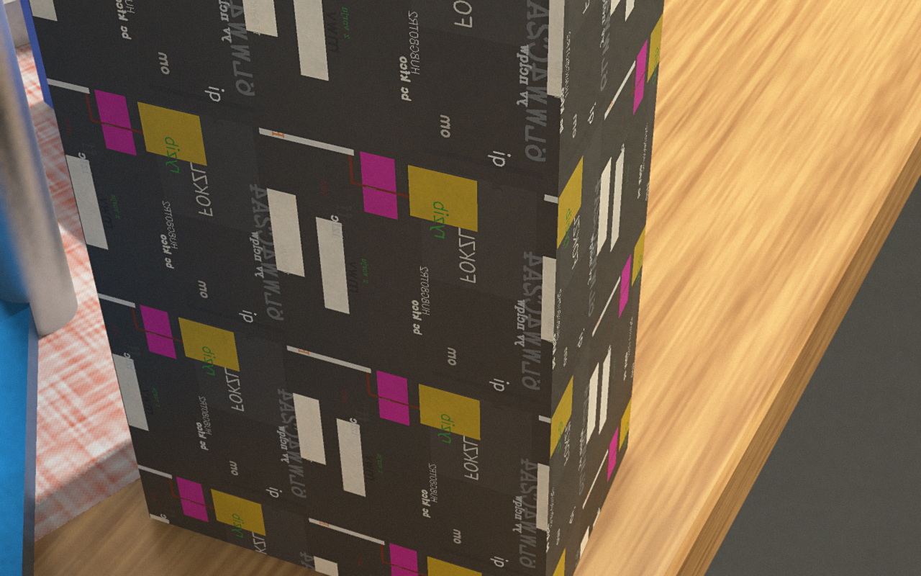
Query: what is distance of the surface at (335, 27) to the camera
Result: About 245 millimeters from the camera.
Query: How far apart, point to point, are the surface at (96, 231) and the surface at (468, 182)?
Result: About 86 millimeters, straight-line.
Query: The surface at (735, 413) vs the surface at (468, 182): is the first one farther from the camera?
Result: yep
Query: Say how far the surface at (735, 413) is from the surface at (36, 264).
Result: Straight line: 181 millimeters.
